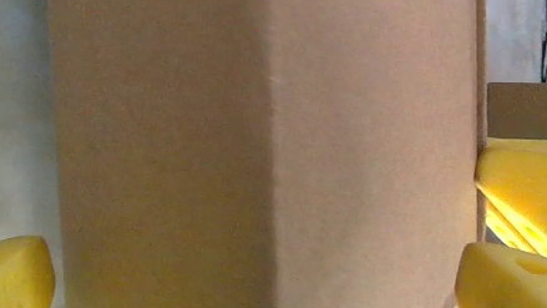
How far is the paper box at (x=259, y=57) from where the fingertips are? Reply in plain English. 1.8 in in a straight line.
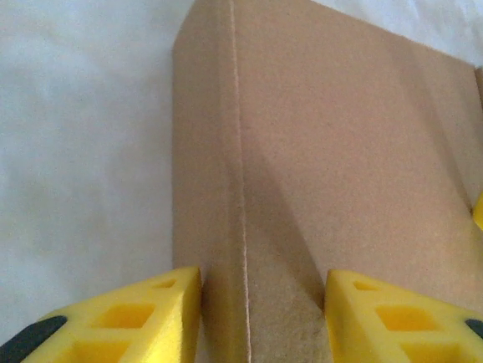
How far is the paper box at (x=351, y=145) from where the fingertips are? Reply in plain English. 2.1 in in a straight line.
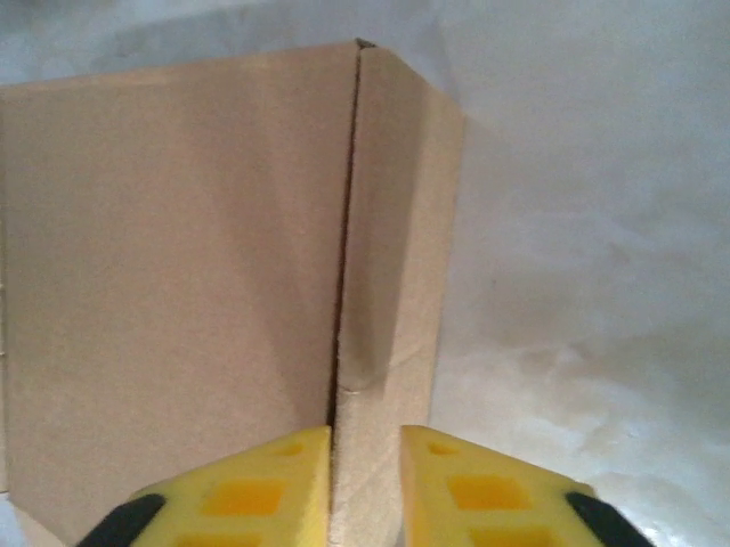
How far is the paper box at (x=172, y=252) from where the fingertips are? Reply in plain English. 2.7 in in a straight line.
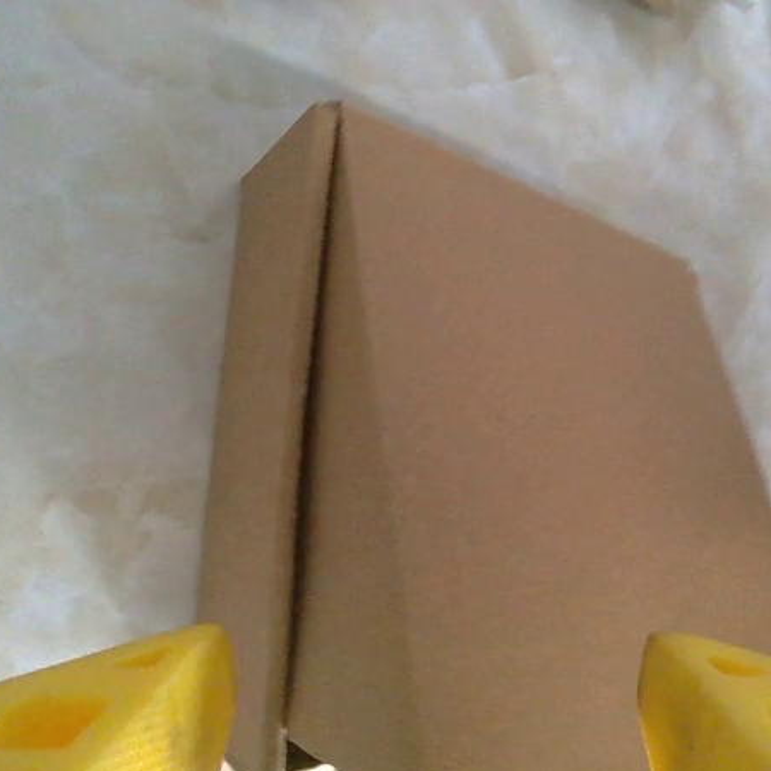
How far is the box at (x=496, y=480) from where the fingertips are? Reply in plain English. 2.2 in in a straight line.
